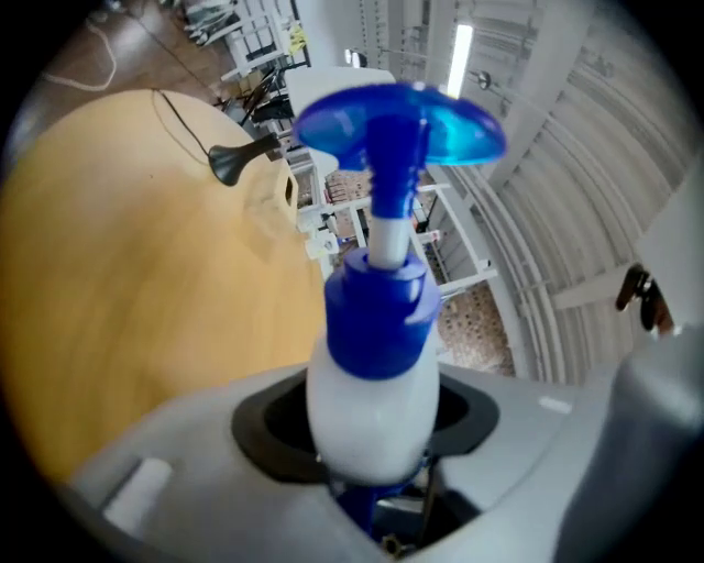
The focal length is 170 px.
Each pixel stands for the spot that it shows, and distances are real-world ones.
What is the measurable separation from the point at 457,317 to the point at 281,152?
3.505m

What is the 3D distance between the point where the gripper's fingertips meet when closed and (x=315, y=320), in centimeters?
53.3

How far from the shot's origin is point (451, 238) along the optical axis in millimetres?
1377

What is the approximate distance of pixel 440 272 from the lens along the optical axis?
1.690m

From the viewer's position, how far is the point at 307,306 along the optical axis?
1.878 feet

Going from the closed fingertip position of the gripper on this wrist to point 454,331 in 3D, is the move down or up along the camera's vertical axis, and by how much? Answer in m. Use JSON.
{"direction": "down", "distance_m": 0.482}

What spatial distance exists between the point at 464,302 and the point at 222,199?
1944 millimetres

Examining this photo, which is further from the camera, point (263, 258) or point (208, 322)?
point (263, 258)

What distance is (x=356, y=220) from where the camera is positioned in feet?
4.306

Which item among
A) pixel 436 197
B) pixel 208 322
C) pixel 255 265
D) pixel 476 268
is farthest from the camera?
pixel 436 197

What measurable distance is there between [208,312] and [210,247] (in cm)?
10.7

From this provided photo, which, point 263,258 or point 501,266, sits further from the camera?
point 501,266

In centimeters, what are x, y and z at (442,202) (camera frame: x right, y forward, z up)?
(72.7, 129.0, 66.3)

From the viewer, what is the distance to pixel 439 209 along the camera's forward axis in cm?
142.3

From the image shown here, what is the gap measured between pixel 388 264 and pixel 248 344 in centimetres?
31.0

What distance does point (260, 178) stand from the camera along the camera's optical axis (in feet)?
1.224

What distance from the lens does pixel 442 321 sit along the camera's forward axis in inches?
60.57

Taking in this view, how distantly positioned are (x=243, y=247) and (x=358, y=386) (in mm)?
360

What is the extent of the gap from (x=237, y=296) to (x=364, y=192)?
225.1cm

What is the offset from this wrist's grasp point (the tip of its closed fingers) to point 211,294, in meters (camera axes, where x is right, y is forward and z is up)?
(-0.234, 0.094, 0.029)

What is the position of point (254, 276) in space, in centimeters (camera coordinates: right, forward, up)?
(-22.7, 32.4, 0.4)

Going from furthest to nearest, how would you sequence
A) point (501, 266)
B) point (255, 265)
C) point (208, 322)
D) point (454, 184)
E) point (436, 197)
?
point (454, 184)
point (501, 266)
point (436, 197)
point (255, 265)
point (208, 322)

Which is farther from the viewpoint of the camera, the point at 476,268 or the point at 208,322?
the point at 476,268

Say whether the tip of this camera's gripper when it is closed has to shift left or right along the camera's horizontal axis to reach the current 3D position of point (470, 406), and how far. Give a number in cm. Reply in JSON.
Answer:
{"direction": "right", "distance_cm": 3.5}

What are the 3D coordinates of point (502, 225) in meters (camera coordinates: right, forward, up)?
(1.576, 1.454, 0.582)

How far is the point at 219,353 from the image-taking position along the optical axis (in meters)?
0.187

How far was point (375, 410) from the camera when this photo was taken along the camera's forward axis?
0.194 ft
